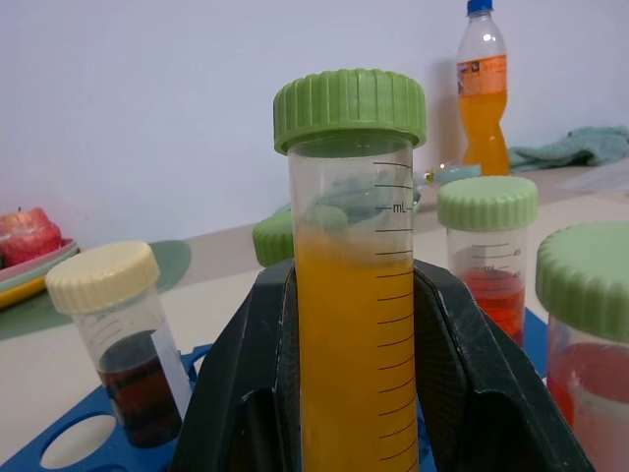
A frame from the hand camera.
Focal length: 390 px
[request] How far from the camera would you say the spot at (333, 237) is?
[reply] About 0.085 meters.
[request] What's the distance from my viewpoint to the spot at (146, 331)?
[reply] About 0.144 meters.
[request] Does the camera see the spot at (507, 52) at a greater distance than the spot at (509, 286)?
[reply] Yes.
